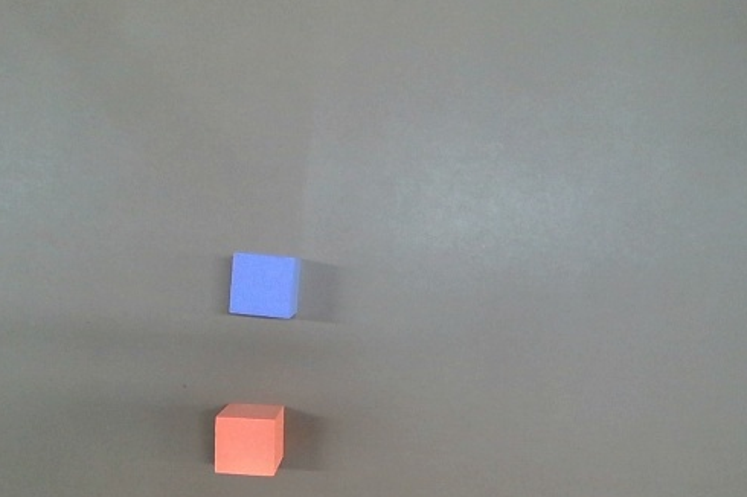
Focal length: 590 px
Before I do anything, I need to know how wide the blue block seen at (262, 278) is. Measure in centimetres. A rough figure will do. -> My estimate is 6cm.
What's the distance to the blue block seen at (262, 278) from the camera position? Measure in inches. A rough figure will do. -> It's roughly 23in from the lens.
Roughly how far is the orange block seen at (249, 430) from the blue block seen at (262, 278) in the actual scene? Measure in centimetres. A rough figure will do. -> They're about 16cm apart.
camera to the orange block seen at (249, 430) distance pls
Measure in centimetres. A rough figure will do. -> Somewhere near 60cm.
